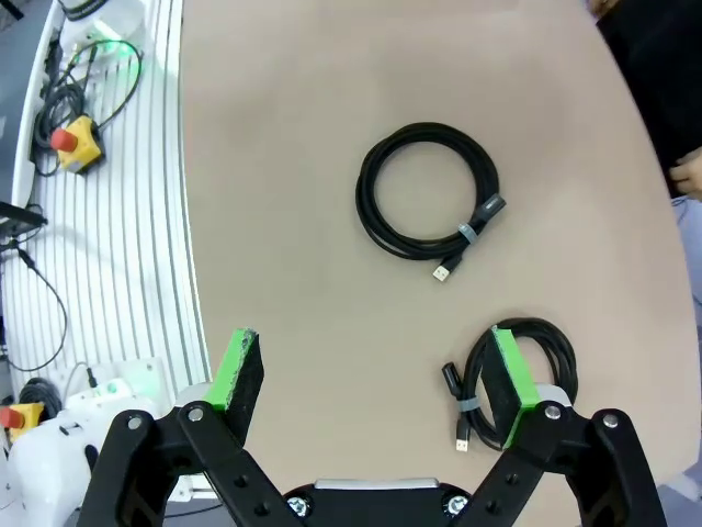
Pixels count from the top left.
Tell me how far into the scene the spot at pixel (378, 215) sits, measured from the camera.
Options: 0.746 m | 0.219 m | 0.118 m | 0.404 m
0.404 m
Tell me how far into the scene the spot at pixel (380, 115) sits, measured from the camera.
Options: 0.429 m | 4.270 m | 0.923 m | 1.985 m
0.429 m
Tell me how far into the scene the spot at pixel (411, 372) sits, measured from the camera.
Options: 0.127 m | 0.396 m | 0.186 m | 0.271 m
0.396 m
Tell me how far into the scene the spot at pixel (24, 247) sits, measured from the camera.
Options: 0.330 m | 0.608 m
0.608 m
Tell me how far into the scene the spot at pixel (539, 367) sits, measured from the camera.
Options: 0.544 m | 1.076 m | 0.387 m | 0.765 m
0.387 m
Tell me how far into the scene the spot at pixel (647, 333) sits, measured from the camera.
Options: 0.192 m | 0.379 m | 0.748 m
0.379 m
